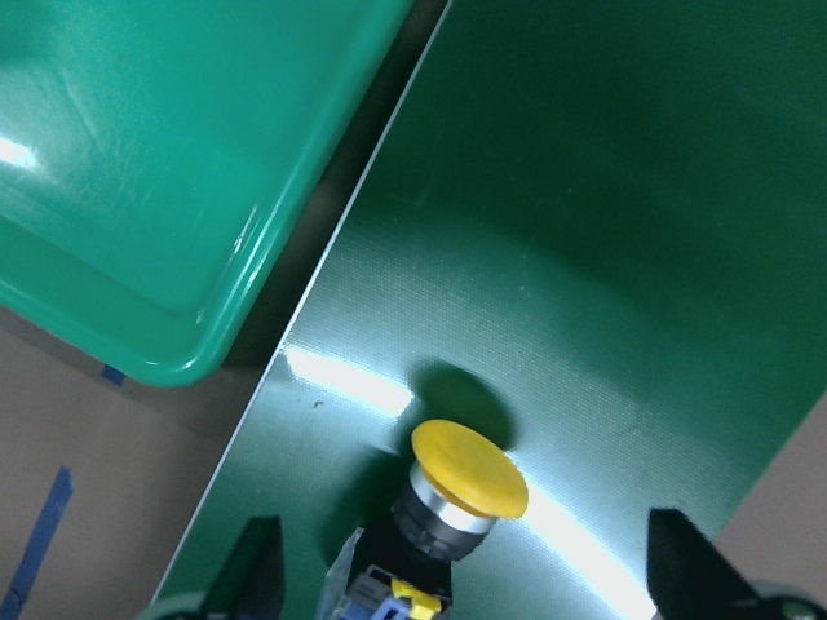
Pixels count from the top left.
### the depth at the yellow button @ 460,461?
Approximately 17.2 centimeters.

